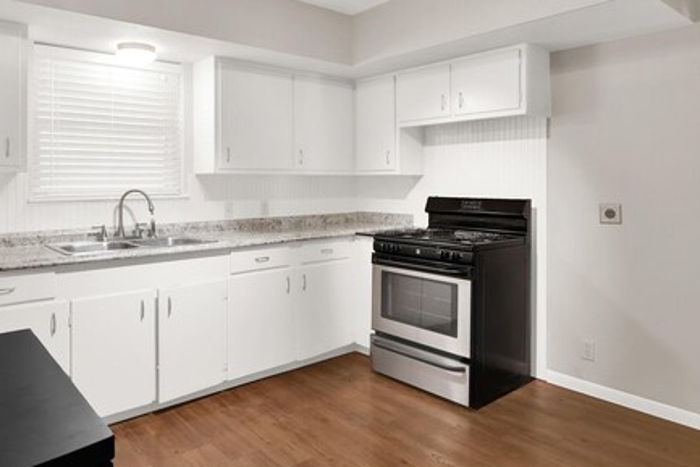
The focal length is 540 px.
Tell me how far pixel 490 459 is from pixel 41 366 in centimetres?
214

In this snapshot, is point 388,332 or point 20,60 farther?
point 388,332

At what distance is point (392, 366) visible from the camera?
358 centimetres

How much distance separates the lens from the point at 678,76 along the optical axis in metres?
2.96

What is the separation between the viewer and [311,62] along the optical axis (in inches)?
147

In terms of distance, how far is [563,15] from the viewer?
8.93 feet

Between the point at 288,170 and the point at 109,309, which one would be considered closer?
the point at 109,309

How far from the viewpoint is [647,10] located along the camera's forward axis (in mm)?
2690

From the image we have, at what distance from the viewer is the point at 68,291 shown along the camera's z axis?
264 centimetres

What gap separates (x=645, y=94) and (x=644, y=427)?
5.97 feet

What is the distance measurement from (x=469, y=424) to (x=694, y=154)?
6.13 ft

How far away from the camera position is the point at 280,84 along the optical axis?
3.88 m

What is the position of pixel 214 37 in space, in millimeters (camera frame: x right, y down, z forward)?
(-801, -1150, 3096)

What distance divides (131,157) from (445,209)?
2236 millimetres

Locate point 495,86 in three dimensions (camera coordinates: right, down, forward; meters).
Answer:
(0.90, -0.91, 3.35)

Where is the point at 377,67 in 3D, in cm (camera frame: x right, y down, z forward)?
(20, -121, 390)

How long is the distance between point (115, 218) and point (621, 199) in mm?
3103

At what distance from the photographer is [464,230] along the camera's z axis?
3.87 metres

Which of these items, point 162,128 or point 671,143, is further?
point 162,128

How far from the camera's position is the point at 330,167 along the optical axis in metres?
4.23

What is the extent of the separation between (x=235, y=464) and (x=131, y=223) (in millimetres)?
1749

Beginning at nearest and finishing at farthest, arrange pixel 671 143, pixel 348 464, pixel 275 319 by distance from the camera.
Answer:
1. pixel 348 464
2. pixel 671 143
3. pixel 275 319

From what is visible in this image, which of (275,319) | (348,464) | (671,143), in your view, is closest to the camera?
(348,464)
